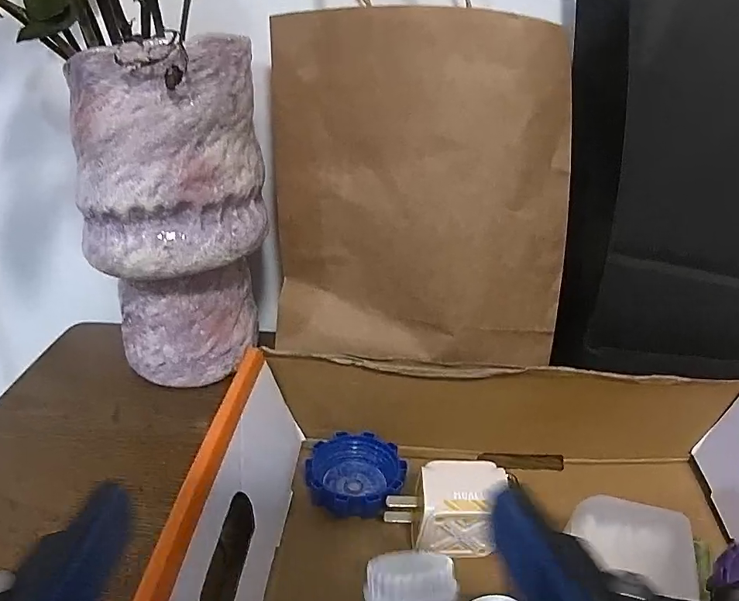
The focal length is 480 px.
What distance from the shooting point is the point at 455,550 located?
0.206 meters

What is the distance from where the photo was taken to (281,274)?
1.222ft

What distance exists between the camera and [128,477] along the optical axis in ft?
0.786

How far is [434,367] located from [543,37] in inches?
8.72

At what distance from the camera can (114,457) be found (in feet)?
0.830

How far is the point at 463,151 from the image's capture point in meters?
0.288

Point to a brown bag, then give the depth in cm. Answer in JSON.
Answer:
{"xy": [420, 186], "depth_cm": 29.9}

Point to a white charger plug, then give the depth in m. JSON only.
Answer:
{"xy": [455, 507], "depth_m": 0.193}

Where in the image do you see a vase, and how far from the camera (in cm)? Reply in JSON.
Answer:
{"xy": [168, 201], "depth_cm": 24.9}

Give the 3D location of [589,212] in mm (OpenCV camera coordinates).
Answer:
(141, -59, 280)

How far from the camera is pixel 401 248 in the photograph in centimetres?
31.4

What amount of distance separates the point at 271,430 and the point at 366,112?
202mm

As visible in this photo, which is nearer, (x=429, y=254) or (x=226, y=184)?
(x=226, y=184)

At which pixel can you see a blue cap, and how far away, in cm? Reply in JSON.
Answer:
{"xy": [355, 474], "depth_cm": 23.2}

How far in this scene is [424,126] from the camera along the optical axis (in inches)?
11.28

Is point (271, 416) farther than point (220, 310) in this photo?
No

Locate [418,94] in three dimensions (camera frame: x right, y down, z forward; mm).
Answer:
(34, -130, 281)

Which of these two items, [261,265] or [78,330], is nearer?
[261,265]

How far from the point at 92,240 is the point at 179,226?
6.4 centimetres

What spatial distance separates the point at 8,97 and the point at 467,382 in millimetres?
467

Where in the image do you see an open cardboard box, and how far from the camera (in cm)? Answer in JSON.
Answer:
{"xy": [187, 543], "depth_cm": 13.9}

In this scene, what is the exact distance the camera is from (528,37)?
0.856 feet

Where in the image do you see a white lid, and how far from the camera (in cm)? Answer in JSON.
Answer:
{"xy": [410, 583], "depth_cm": 17.7}
